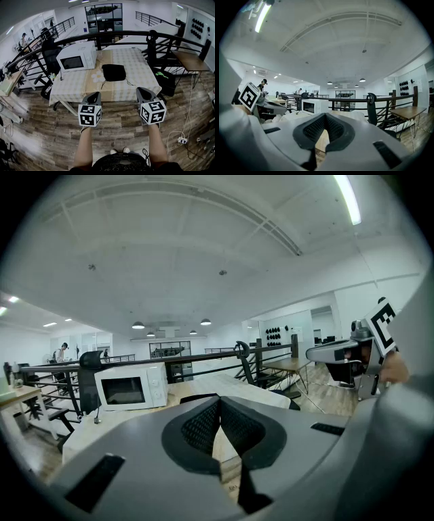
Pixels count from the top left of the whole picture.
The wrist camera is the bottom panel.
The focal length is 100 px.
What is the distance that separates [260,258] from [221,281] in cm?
149.3

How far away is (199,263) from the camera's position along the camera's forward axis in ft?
7.826

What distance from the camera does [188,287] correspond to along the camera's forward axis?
3.365 metres

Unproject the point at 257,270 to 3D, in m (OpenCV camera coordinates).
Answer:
(1.275, -2.525, 2.742)

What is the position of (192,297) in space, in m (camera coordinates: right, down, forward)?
(-1.072, -2.116, 3.964)

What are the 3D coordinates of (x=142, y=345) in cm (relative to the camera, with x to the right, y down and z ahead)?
(-536.2, -17.4, 630.1)

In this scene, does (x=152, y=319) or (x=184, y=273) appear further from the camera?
(x=152, y=319)

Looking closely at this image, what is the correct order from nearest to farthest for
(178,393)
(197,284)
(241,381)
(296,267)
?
(178,393), (241,381), (296,267), (197,284)

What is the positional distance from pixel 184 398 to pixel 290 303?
3.441 m

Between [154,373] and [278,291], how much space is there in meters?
3.635

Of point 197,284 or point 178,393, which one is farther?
point 197,284

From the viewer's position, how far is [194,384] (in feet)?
3.098

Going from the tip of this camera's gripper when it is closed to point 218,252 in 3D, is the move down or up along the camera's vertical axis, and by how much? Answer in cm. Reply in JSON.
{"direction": "up", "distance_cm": 250.8}

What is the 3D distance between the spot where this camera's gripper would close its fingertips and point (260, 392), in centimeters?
70.3

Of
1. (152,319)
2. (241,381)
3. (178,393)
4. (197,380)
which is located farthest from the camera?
(152,319)

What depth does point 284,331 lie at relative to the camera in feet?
14.589

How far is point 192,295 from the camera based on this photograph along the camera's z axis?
12.698ft

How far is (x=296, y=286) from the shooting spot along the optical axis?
2197mm

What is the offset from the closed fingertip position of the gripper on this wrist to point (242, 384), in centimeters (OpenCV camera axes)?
(21.4, 28.0, 75.4)

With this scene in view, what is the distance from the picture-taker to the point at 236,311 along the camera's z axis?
438.2 cm

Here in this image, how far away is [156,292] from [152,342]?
181.34 inches

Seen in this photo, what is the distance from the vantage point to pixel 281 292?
2.610 metres

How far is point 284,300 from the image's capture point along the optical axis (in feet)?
8.539

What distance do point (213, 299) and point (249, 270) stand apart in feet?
6.498

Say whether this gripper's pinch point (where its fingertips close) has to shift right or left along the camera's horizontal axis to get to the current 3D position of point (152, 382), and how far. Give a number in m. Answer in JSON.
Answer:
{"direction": "left", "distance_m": 0.380}

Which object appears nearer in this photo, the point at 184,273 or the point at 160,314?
the point at 184,273

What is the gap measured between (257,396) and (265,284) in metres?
3.612
